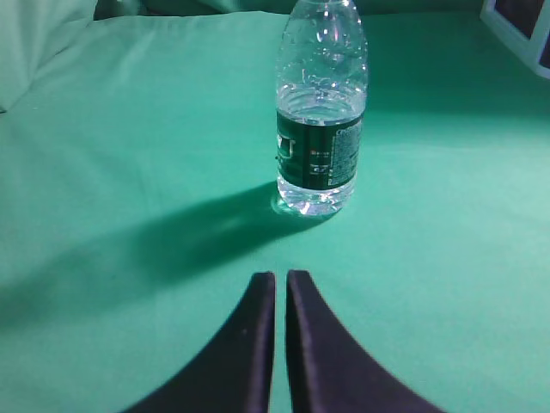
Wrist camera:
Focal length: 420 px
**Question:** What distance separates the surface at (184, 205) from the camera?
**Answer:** about 0.344m

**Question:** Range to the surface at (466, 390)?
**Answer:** about 0.224m

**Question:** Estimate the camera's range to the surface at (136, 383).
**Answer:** about 0.233m

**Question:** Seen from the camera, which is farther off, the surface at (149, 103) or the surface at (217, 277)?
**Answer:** the surface at (149, 103)

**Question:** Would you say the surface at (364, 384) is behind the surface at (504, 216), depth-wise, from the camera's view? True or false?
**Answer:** false

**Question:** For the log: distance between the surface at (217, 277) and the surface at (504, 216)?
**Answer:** about 0.219m

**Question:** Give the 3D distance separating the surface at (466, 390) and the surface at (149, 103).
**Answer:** about 0.404m

